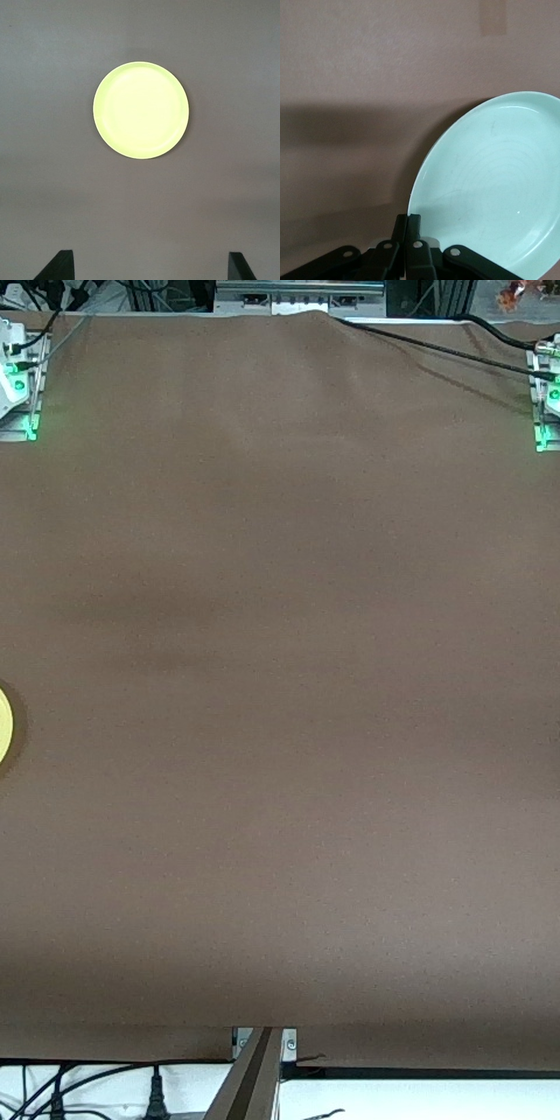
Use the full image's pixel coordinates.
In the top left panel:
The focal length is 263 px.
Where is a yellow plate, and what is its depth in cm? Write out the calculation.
Position in the image: (141, 110)
Edges: (140, 62), (140, 158)
Span in the image = 158 − 62 = 96 px
Actual span ≈ 18.4 cm
Distance from the camera = focal length × actual span / span in the image = 263 × 18.4 / 96 = 50.4 cm
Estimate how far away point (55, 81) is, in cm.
50.8
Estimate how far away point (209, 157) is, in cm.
53.5
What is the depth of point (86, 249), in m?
0.595
